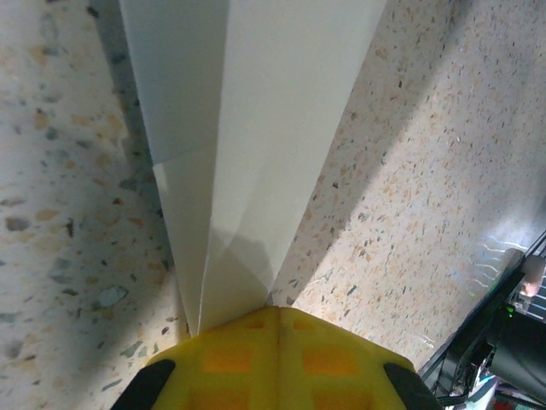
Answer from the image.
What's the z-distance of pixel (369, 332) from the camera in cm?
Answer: 14.2 centimetres
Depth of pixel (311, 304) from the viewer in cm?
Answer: 10.6 centimetres
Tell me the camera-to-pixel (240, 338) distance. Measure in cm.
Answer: 7.3 centimetres
